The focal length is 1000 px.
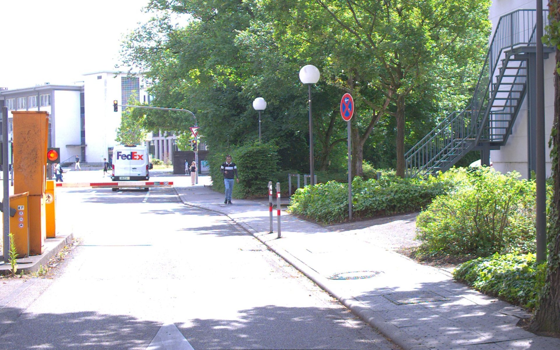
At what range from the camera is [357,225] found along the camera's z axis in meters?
21.5

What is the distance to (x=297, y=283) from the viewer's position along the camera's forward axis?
12.4m

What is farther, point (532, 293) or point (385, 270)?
point (385, 270)

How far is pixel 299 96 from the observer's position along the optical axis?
42503 mm

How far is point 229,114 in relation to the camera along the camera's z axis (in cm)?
4407

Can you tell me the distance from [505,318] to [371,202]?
42.4 ft

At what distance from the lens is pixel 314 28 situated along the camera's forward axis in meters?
25.7

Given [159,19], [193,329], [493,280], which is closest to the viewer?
[193,329]

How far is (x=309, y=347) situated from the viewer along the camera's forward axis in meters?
8.03

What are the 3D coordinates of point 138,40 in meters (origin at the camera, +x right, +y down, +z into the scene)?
(-8.31, -7.73, 59.41)

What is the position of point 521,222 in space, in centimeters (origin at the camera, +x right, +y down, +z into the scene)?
(332, 70, 1364)

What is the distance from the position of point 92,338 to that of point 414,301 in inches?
137

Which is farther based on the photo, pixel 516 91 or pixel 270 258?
pixel 516 91

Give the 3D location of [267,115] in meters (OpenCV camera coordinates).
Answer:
(-0.47, -2.52, 44.89)

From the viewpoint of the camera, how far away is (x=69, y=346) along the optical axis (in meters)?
8.04

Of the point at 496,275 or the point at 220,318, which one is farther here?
the point at 496,275

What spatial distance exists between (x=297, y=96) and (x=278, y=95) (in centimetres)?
592

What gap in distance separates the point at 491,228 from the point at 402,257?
1632 millimetres

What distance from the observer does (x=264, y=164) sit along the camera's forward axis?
126 ft

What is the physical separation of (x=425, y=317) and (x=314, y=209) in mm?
15681

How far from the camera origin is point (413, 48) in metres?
22.3

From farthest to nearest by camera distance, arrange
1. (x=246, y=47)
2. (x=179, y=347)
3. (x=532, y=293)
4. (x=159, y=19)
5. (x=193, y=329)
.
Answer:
(x=159, y=19), (x=246, y=47), (x=532, y=293), (x=193, y=329), (x=179, y=347)

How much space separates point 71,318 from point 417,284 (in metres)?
4.14
